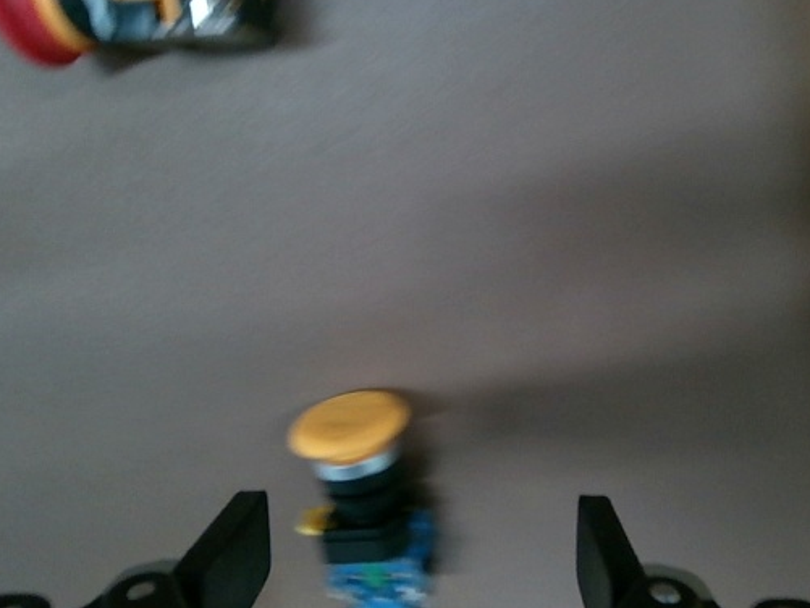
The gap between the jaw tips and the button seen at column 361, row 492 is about 5 cm.
